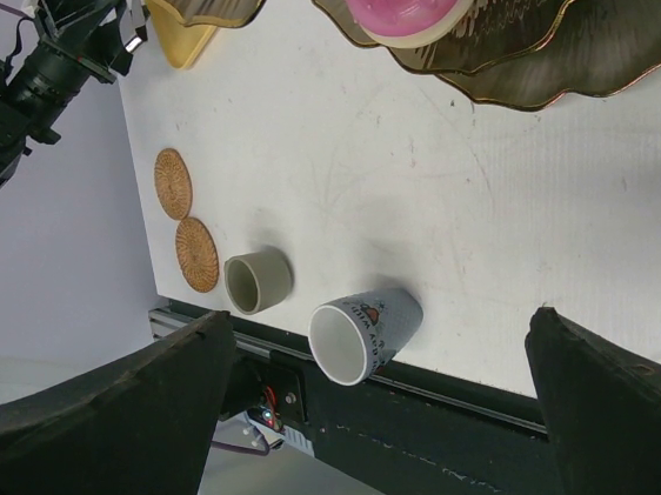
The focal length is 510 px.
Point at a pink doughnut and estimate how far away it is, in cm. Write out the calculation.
Location: (409, 6)
Endpoints: (351, 9), (468, 9)
Size in pixels = 468 - 351 = 117 px
Real size ≈ 5.4 cm
Depth = focal length · real size / size in pixels = 510 · 5.4 / 117 = 23.5 cm
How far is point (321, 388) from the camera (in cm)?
58.5
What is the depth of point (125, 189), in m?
0.81
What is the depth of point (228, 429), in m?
0.70
